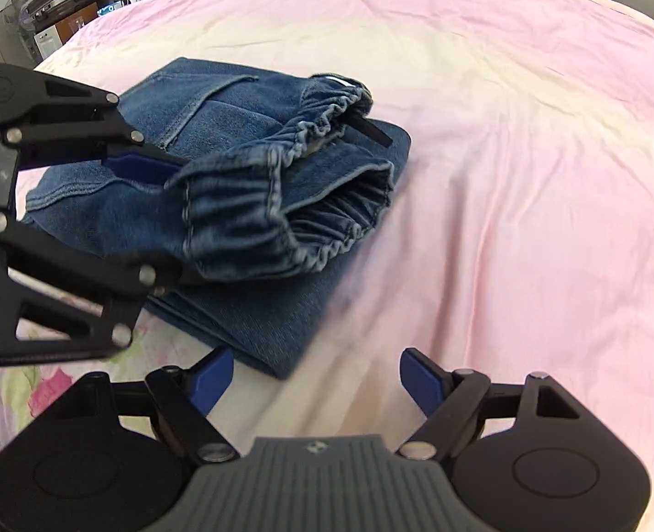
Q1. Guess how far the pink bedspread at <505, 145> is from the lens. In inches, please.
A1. 10.3 inches

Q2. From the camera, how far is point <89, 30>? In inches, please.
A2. 24.9 inches

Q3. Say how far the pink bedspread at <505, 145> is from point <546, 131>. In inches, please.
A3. 2.5 inches

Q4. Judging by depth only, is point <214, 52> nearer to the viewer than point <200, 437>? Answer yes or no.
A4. no

